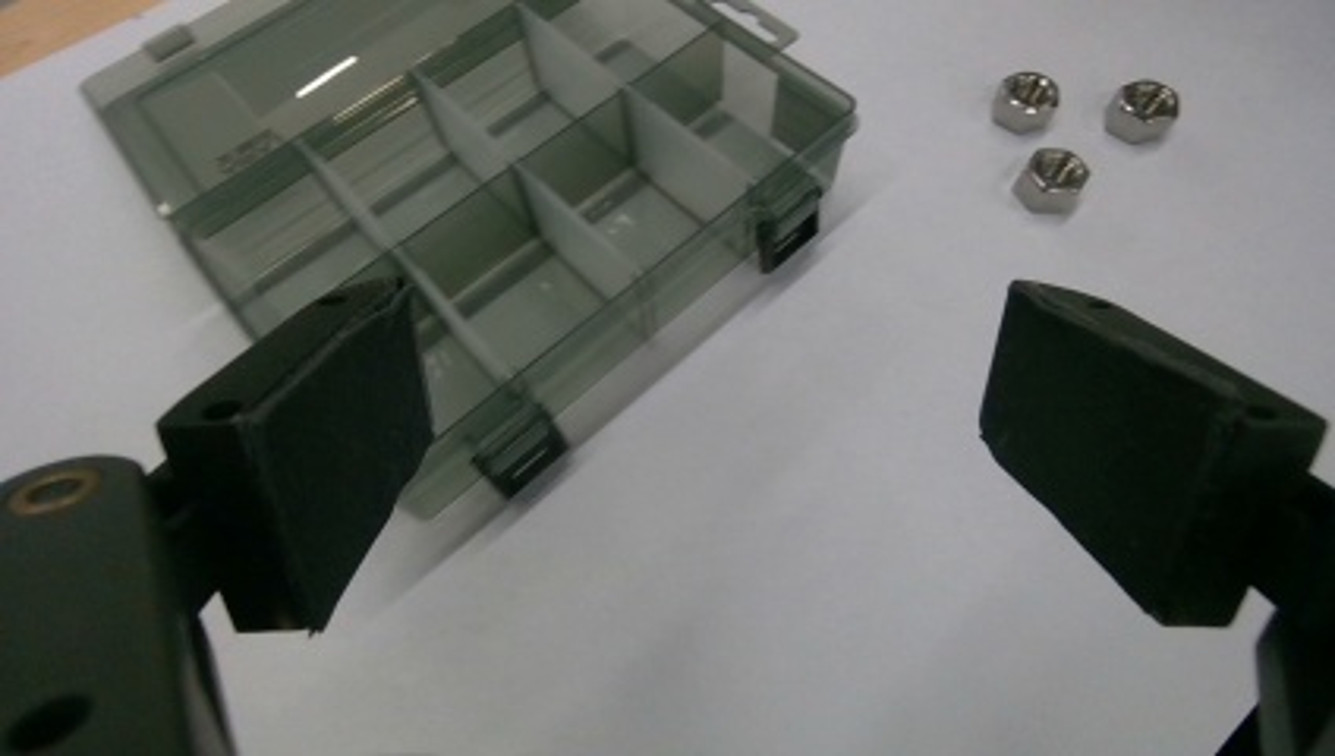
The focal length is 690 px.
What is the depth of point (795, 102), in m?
0.249
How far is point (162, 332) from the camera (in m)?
0.252
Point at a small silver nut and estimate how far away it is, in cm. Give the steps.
Location: (1028, 102)
Endpoints: (1012, 130), (1040, 74)
Apparent span = √((1040 - 1012)² + (130 - 74)²) = 63 px
Actual span ≈ 2.5 cm
Depth = focal length × actual span / apparent span = 690 × 2.5 / 63 = 27.4 cm
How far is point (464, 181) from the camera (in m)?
0.274
